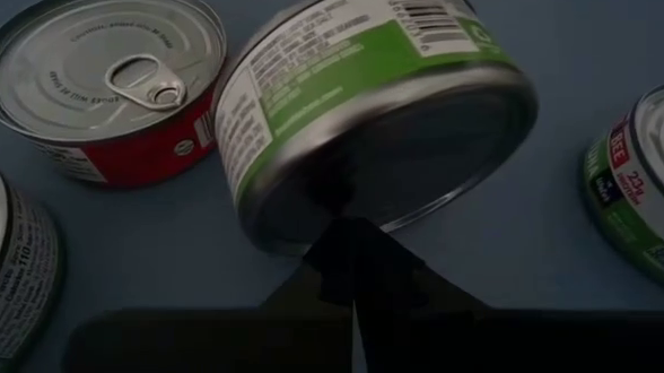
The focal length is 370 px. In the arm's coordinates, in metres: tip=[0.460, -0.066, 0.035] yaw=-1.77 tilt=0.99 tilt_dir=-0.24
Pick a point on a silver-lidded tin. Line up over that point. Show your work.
Silver-lidded tin: at (374, 102)
Spot straight below the gripper: (356, 236)
Offset right in the image ≈ -0.004 m
Offset up in the image ≈ -0.001 m
Image right, in the arm's axes = (cos(yaw), sin(yaw)) = (cos(-1.77), sin(-1.77)) = (-0.198, -0.980)
Image up, in the arm's axes = (-sin(yaw), cos(yaw)) = (0.980, -0.198)
Move = offset right × image right + offset up × image up = -0.004 × (-0.198, -0.980) + (-0.001) × (0.980, -0.198) = (0.000, 0.004) m
Target = tip + move = (0.460, -0.066) + (0.000, 0.004) = (0.460, -0.062) m
Length of the move = √(0.000² + 0.004²) = 0.004 m
Lined up already (within 0.02 m)? 0.004 < 0.02, so yes
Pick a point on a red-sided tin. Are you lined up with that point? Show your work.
Red-sided tin: at (98, 67)
Spot straight below the gripper: (356, 236)
Offset right in the image ≈ -0.093 m
Offset up in the image ≈ 0.060 m
Image right, in the arm's axes = (cos(yaw), sin(yaw)) = (cos(-1.77), sin(-1.77)) = (-0.198, -0.980)
Image up, in the arm's axes = (-sin(yaw), cos(yaw)) = (0.980, -0.198)
Move = offset right × image right + offset up × image up = -0.093 × (-0.198, -0.980) + 0.060 × (0.980, -0.198) = (0.077, 0.079) m
Target = tip + move = (0.460, -0.066) + (0.077, 0.079) = (0.537, 0.013) m
Length of the move = √(0.077² + 0.079²) = 0.110 m
Lined up (within 0.02 m)? 0.110 ≥ 0.02, so no
